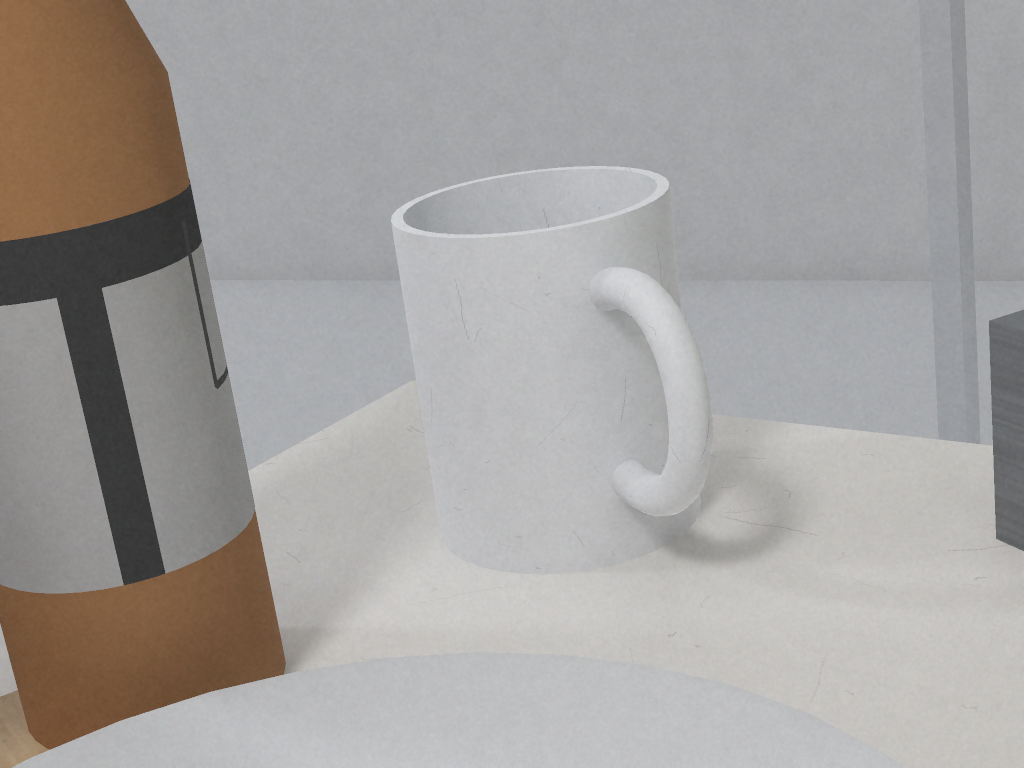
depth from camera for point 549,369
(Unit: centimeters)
38.4 centimeters
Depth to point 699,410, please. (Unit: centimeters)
35.7 centimeters
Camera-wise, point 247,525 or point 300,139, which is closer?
point 247,525
